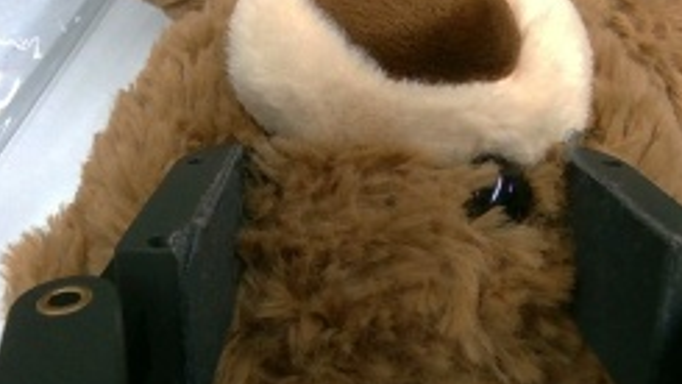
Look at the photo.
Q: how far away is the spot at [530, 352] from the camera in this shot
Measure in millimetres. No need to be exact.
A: 91
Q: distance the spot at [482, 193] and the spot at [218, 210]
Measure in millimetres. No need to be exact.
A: 41
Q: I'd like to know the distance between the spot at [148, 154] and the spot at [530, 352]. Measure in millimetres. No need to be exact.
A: 72
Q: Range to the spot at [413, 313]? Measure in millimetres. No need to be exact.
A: 89
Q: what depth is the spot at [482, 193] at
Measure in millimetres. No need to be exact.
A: 95
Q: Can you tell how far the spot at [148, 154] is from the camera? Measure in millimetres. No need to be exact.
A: 109
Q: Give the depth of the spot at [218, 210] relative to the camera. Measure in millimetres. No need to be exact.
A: 83
